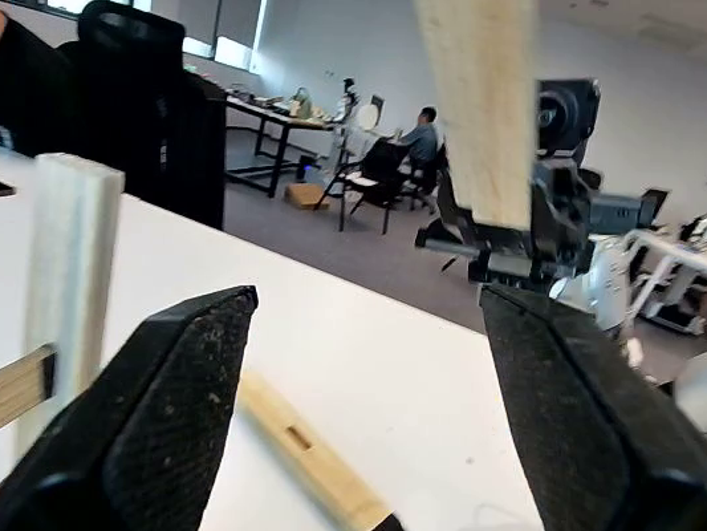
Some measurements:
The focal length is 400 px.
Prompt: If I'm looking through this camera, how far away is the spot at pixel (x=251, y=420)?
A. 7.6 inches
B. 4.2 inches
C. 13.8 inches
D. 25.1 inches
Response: C

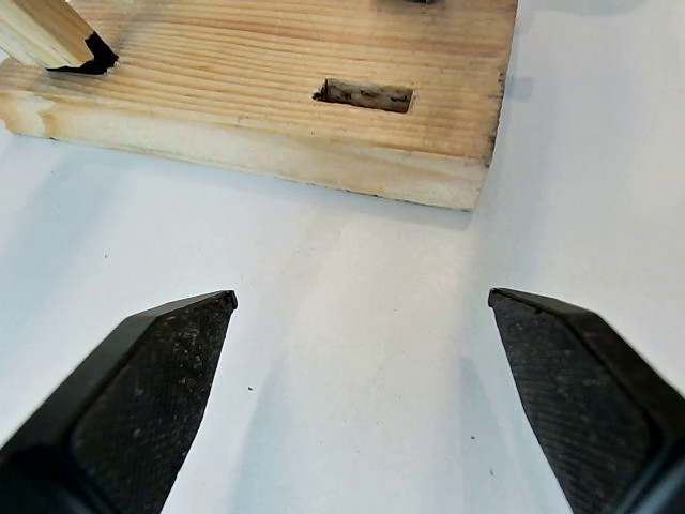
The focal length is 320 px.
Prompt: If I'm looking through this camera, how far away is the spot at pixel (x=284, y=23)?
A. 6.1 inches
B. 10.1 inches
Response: A

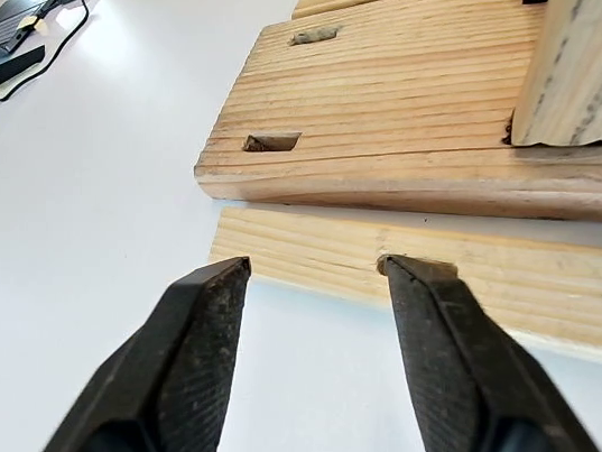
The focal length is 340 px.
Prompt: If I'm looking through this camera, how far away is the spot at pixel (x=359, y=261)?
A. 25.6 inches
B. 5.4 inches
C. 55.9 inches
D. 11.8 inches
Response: B

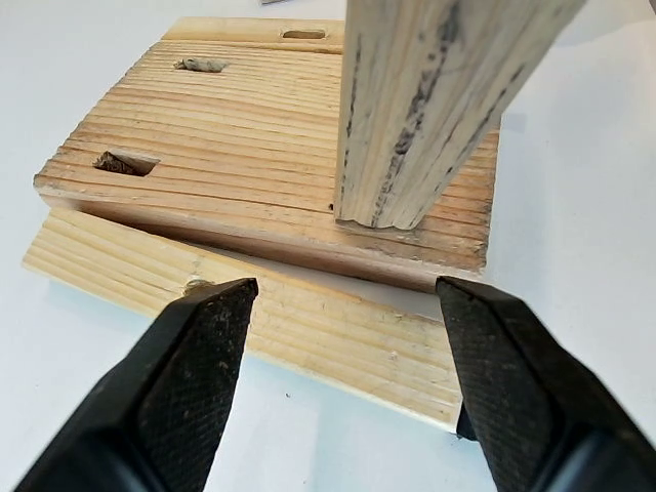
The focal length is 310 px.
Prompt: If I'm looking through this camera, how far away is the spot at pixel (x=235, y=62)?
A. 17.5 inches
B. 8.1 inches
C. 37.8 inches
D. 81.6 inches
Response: B

